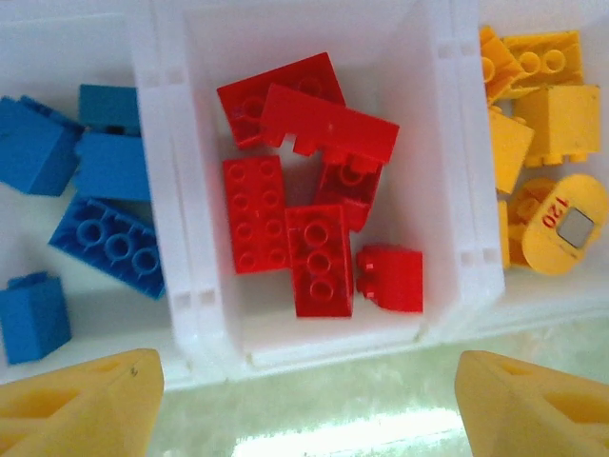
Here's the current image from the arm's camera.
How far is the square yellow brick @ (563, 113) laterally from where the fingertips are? 143mm to the right.
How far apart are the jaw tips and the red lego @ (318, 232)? ~115mm.
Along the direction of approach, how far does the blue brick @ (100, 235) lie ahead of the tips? ~104mm.
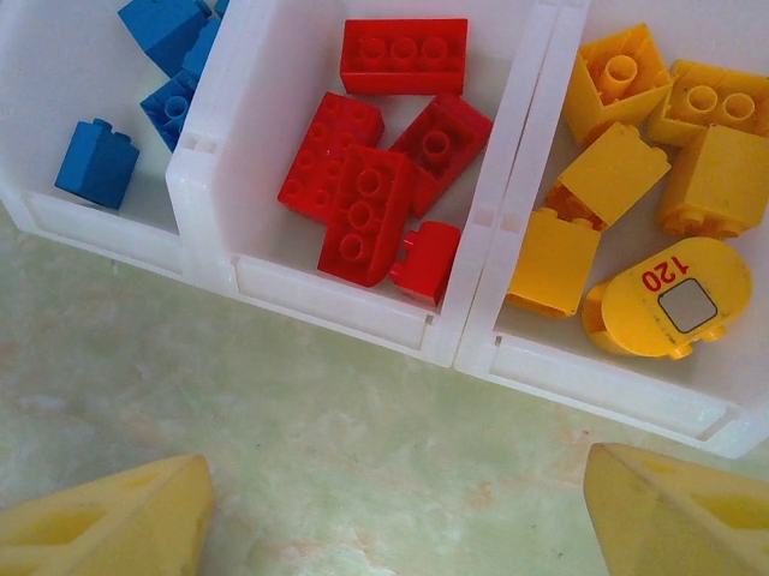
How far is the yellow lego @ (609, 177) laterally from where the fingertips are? 96mm to the right.
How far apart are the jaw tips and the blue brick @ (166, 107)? ~244mm.
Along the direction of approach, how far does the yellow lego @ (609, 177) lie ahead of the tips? ~139mm.
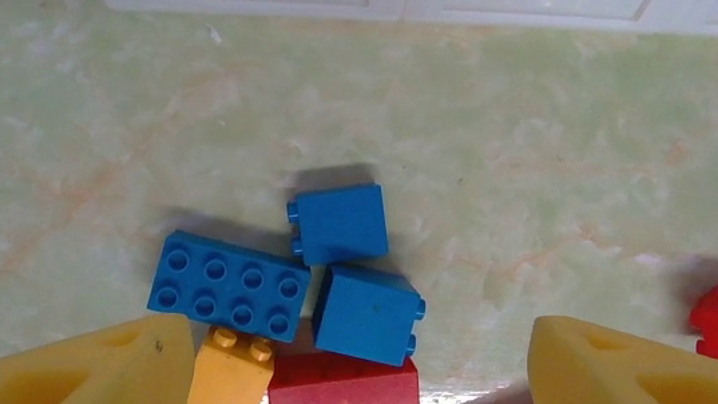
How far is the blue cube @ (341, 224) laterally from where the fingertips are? 9mm to the left.
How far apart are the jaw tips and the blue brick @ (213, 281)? ~142mm.
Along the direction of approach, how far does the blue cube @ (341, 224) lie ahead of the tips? ~119mm.
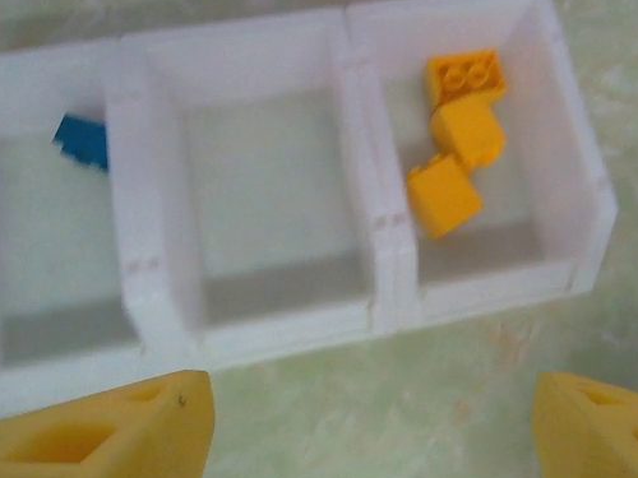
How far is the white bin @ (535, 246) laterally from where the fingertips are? 108mm to the right.
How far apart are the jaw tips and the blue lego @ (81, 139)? ~273mm.
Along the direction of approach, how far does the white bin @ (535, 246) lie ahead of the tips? ~213mm.
